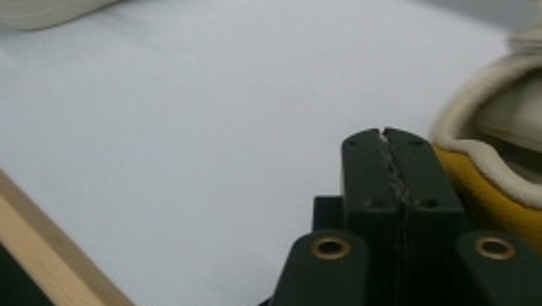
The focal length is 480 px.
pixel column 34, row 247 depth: 19 cm
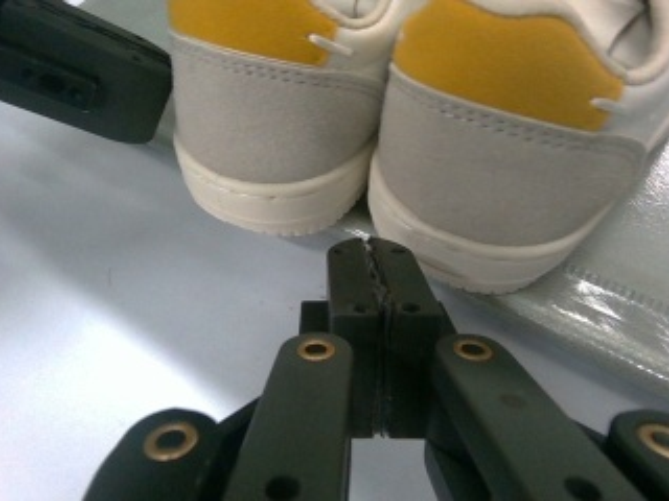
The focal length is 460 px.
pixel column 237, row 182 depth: 13 cm
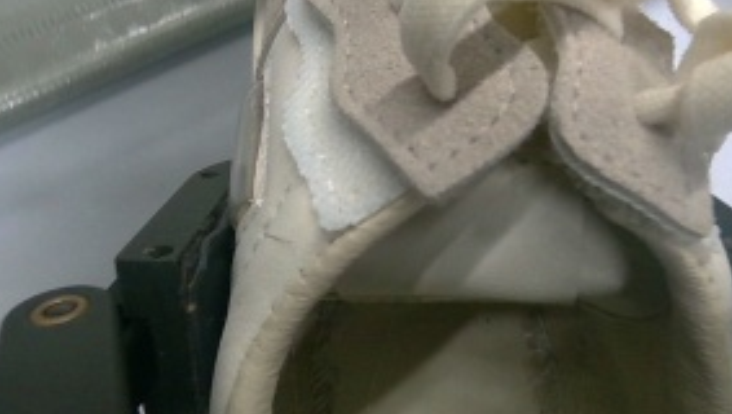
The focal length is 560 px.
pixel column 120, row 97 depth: 17 cm
